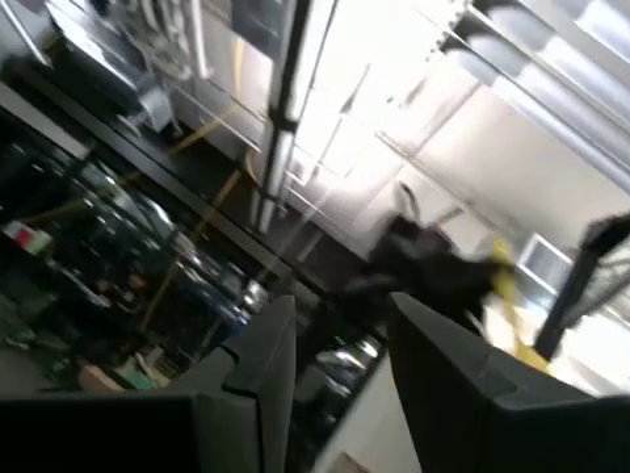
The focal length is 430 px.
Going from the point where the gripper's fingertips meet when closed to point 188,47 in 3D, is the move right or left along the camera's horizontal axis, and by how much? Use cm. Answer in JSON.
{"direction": "left", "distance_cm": 107.7}

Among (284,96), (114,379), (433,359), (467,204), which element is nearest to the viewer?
(433,359)

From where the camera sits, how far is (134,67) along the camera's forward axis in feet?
13.390

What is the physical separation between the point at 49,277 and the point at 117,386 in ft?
9.316

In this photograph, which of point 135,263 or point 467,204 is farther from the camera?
point 135,263

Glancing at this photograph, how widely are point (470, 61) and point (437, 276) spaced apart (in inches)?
62.20

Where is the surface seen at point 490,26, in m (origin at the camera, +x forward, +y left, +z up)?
(1.617, -0.663, 0.793)

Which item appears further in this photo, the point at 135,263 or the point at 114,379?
the point at 135,263

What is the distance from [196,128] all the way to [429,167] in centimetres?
299.5

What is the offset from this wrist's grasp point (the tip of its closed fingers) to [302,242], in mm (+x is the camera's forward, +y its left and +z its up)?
(5205, 166, -56)

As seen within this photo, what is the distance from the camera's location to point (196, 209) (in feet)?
16.272

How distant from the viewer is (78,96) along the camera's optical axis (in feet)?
15.862

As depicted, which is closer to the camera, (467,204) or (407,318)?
(407,318)

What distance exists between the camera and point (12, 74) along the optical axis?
4.665 m

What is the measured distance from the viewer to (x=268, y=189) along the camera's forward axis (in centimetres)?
344.0

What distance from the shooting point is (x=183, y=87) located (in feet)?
14.363

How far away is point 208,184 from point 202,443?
17.311 feet

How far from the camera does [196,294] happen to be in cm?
467.9

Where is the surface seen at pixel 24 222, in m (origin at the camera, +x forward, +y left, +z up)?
(3.936, 2.750, 0.129)

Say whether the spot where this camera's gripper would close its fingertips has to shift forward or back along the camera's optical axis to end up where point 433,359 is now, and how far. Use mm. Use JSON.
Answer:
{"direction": "back", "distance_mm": 33}

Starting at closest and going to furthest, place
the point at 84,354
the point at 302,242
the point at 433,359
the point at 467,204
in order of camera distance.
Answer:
the point at 433,359 → the point at 467,204 → the point at 84,354 → the point at 302,242

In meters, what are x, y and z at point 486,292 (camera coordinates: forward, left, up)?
(0.418, -0.168, -0.055)

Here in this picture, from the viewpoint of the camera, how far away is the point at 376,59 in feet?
8.692

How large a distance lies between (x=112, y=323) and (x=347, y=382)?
267.4cm

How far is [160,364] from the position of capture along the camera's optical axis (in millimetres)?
2323

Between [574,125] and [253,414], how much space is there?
2.009 meters

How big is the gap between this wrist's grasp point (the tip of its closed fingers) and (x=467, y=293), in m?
0.343
